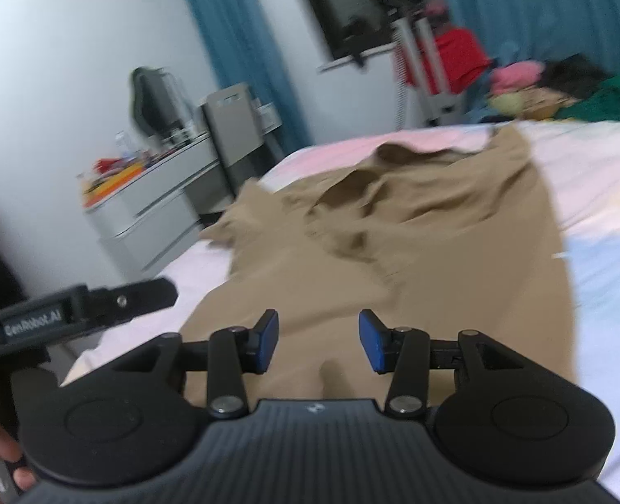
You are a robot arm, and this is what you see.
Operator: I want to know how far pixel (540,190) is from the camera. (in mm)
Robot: approximately 242 millimetres
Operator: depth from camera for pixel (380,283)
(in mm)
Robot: approximately 258 millimetres
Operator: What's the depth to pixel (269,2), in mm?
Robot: approximately 1379 millimetres
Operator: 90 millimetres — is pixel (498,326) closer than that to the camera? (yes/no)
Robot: no
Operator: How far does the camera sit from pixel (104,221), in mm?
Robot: approximately 965 millimetres
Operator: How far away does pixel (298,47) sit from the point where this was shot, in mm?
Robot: approximately 1519 millimetres
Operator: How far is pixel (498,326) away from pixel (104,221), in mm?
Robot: approximately 1219 millimetres
